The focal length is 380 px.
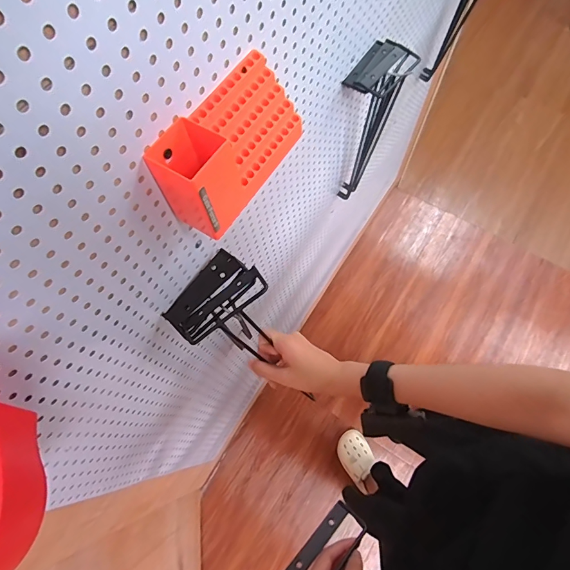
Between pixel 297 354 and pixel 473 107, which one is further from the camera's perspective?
pixel 473 107

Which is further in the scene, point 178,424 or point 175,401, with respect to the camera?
point 178,424

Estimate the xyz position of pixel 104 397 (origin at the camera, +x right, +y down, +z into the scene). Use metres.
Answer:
(-0.186, 0.116, 0.393)

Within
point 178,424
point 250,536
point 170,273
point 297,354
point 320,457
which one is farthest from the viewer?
point 320,457

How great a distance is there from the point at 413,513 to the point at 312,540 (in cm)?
11.1

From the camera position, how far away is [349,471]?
118.2cm

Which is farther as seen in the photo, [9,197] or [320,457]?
[320,457]

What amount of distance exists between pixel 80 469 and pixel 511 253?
159.0 cm

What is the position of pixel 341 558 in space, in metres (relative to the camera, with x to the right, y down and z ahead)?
(0.057, 0.275, 0.384)

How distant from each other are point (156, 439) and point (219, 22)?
565 mm

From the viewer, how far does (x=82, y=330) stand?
0.308 m

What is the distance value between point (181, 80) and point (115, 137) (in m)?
0.065

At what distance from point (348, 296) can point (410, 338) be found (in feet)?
0.884

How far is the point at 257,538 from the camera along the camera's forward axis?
1.180 metres

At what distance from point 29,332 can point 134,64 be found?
18.7cm

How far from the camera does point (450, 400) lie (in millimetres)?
373

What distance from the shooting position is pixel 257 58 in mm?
314

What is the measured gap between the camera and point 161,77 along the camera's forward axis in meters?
0.247

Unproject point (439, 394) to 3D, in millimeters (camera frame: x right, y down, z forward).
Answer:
(153, 109, 378)

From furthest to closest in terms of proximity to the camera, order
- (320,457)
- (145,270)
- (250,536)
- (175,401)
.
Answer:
(320,457) > (250,536) > (175,401) > (145,270)

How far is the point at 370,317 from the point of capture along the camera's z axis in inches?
55.35

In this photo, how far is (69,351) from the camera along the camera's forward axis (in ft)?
1.007

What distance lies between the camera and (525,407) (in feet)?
1.066
